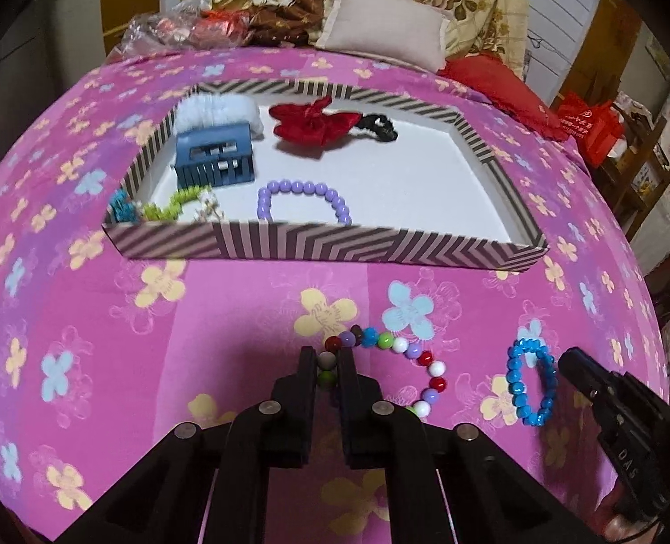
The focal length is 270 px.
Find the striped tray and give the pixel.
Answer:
(328, 248)

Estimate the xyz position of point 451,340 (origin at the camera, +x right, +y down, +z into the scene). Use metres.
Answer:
(0.076, 0.044, 0.163)

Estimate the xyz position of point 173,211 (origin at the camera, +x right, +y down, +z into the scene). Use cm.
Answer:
(-11.6, -4.5, 16.9)

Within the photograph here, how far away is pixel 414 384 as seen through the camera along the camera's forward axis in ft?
0.472

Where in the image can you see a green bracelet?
(172, 206)

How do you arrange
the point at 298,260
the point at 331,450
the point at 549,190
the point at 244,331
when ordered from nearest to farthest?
the point at 331,450
the point at 244,331
the point at 298,260
the point at 549,190

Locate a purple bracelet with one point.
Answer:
(303,195)

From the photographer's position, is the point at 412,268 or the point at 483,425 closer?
the point at 483,425

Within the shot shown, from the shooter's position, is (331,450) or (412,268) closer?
(331,450)

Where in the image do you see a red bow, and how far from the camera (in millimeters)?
[314,119], 232 millimeters

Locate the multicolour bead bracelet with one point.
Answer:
(410, 353)

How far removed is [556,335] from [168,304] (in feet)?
1.003

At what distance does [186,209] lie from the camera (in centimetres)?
17.9

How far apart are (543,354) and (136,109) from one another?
1.825ft

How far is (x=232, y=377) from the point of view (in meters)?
0.130

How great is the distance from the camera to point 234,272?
0.162m

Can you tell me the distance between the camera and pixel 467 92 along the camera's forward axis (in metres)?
0.452

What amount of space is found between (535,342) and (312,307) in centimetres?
17.5

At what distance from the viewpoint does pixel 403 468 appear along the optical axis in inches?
1.97

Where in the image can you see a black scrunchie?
(379, 124)

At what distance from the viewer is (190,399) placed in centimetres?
11.9

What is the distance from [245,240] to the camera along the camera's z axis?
0.148 m

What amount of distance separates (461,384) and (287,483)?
117mm
